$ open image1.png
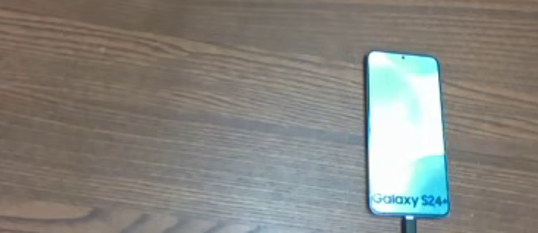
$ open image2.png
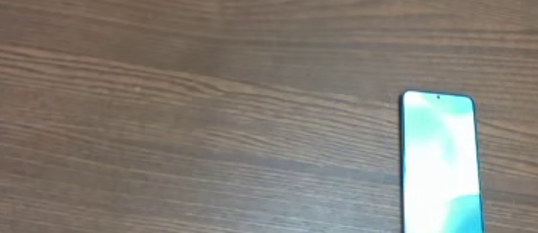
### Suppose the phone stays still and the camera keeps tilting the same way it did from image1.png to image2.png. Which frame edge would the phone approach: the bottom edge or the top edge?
the bottom edge

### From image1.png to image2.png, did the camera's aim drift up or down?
up

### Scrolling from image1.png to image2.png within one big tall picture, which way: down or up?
up

